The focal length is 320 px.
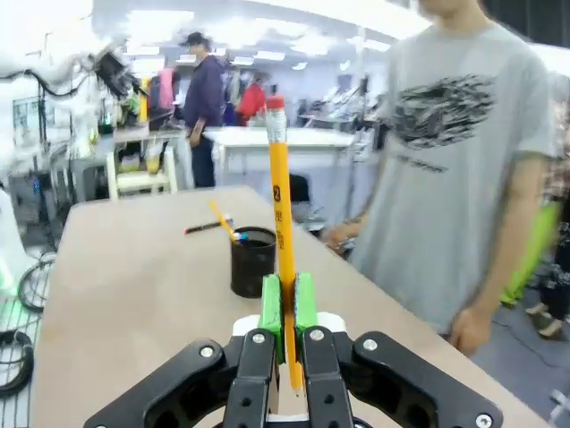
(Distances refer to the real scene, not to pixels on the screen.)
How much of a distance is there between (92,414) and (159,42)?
4.655 m

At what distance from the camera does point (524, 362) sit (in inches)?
53.88

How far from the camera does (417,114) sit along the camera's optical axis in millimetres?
562

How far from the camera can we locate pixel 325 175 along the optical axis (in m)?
3.430

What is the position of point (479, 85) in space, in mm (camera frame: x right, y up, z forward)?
(323, 216, 444)

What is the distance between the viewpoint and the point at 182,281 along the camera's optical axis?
55.0 centimetres

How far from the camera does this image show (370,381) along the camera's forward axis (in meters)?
0.090

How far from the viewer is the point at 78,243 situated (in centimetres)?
63.1

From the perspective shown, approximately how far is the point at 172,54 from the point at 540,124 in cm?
452.2

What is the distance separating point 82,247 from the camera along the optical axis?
24.37 inches

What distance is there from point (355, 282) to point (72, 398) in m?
0.500

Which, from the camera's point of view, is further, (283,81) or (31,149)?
(283,81)

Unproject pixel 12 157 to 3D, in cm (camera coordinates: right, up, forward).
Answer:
(-227.1, 48.7, 198.2)

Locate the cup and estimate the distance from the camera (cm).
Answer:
(253,261), 50.6 cm

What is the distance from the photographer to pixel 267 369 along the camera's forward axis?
8.7 centimetres

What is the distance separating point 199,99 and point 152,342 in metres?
2.185

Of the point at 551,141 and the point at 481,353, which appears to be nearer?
the point at 551,141

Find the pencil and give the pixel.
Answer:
(283, 224)

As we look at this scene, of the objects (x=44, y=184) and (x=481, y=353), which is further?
(x=44, y=184)
